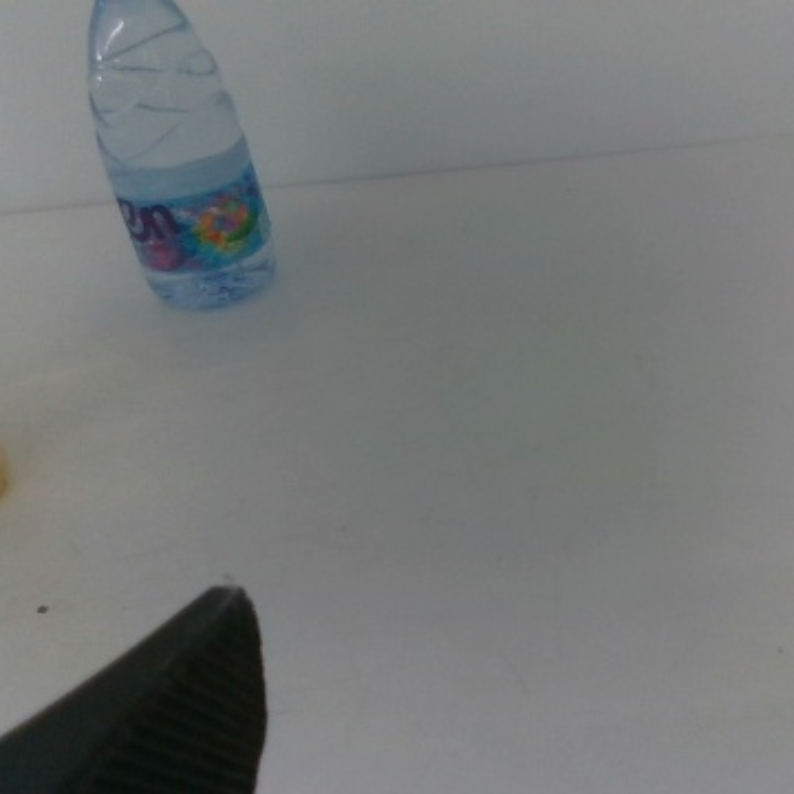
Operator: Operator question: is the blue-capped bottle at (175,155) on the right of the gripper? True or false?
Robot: False
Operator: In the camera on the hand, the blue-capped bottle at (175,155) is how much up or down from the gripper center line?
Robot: Nudge it 21 millimetres up.
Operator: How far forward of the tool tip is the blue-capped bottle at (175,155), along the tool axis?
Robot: Around 360 millimetres forward.
